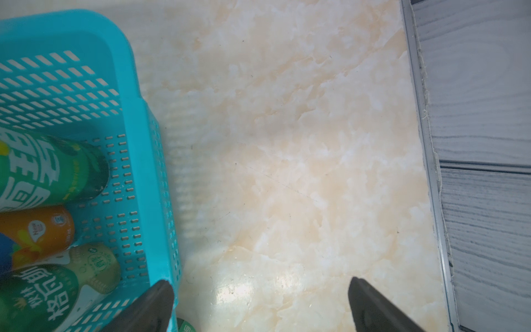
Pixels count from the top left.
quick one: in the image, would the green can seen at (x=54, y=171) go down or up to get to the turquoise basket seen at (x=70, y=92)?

up

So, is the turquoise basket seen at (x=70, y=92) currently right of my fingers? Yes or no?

no

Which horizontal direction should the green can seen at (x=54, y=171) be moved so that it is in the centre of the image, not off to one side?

right

